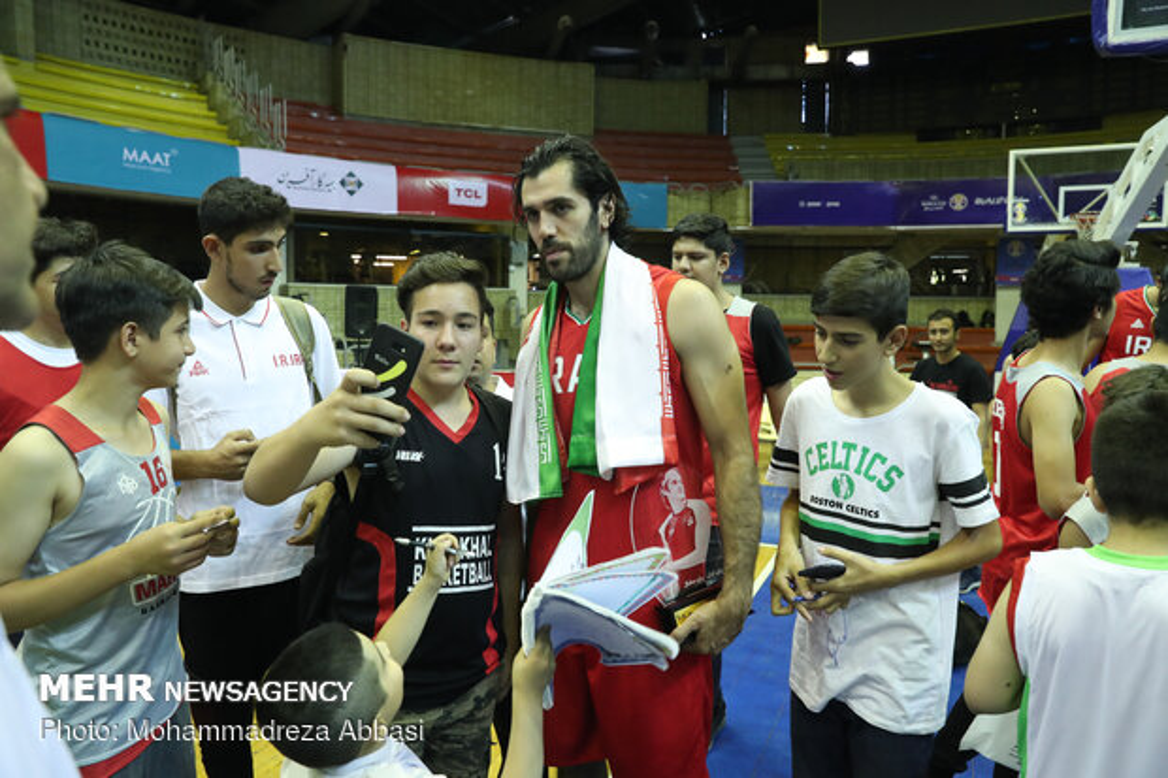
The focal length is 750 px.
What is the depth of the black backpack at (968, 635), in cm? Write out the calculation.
Edge pixels: (963, 601), (956, 670)
True size ~ 34.8 cm
Size in pixels = sqrt((963 - 956)**2 + (670 - 601)**2) = 69 px
Depth = focal length * true size / size in pixels = 750 * 34.8 / 69 = 378.3 cm
